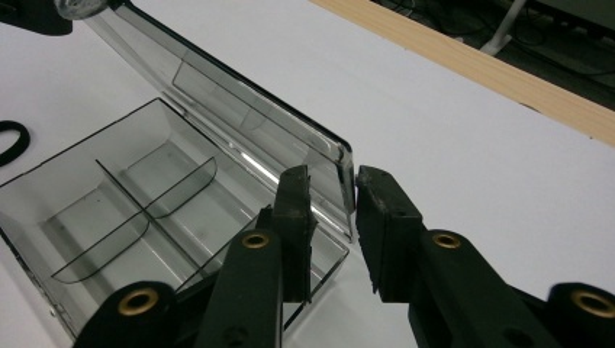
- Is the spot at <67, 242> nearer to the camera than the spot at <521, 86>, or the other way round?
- The spot at <67, 242>
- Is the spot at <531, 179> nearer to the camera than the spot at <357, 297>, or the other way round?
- The spot at <357, 297>
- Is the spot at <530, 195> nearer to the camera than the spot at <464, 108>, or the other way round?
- The spot at <530, 195>
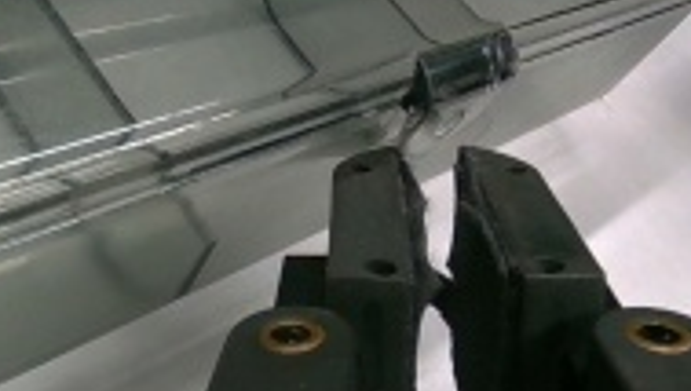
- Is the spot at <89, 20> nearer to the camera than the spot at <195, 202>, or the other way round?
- The spot at <195, 202>
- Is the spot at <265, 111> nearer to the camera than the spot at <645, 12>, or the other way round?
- The spot at <265, 111>
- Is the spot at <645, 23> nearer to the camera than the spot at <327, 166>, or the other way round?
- The spot at <327, 166>
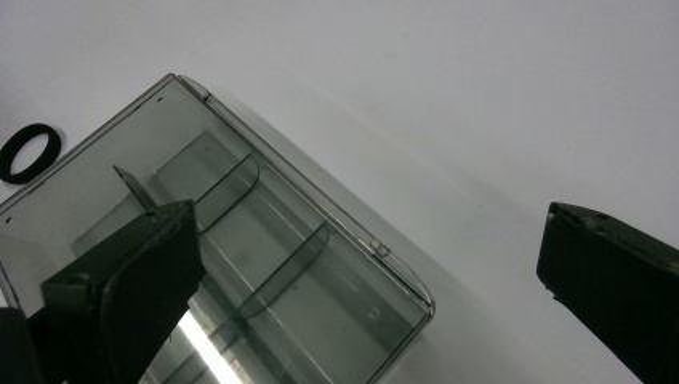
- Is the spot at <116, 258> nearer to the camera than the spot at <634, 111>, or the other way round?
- The spot at <116, 258>
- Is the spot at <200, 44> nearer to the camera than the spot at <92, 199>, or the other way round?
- The spot at <92, 199>
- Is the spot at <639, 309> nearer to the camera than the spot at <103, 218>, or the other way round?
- The spot at <639, 309>
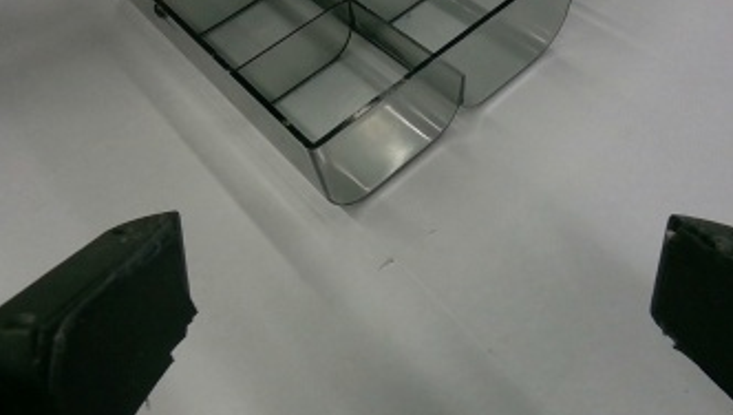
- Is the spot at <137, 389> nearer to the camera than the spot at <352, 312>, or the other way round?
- The spot at <137, 389>
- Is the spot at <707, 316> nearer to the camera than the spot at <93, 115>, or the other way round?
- The spot at <707, 316>
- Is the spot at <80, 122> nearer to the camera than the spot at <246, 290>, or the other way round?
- The spot at <246, 290>
